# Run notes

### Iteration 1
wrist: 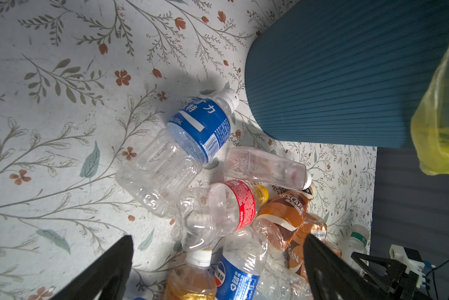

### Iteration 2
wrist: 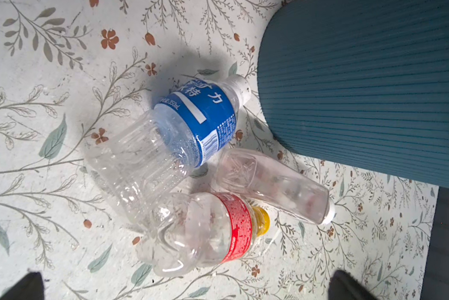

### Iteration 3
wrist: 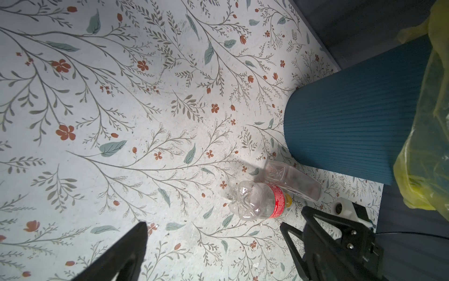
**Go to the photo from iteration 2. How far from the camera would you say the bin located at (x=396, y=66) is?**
0.220 m

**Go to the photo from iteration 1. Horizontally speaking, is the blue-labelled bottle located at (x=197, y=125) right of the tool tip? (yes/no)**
No

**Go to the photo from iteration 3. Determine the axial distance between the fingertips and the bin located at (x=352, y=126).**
0.171 m

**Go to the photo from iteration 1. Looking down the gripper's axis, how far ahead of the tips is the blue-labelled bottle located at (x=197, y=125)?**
0.105 m

